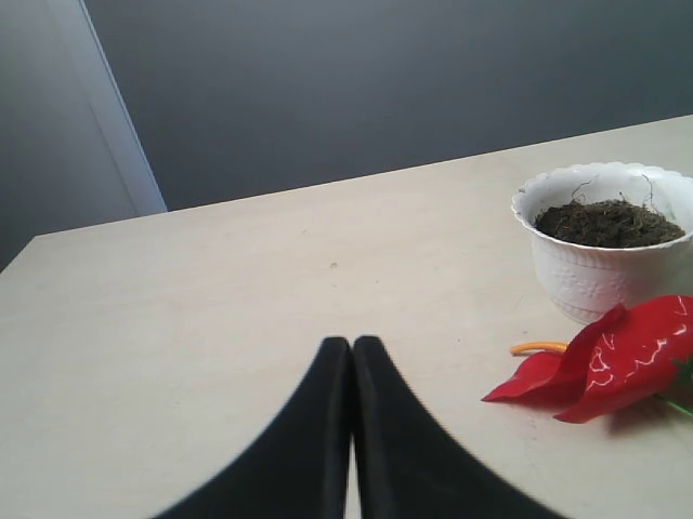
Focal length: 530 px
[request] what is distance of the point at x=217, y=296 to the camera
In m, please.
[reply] That's 0.533 metres.
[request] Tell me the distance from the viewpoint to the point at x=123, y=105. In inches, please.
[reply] The camera is 38.8 inches from the point at x=123, y=105.
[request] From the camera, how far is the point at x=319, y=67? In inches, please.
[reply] It's about 37.8 inches away.
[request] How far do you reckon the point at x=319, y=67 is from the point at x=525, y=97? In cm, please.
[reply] They're about 39.3 centimetres apart.
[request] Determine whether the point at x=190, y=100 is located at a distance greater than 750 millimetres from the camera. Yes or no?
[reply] yes
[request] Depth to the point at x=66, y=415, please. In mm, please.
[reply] 422 millimetres.
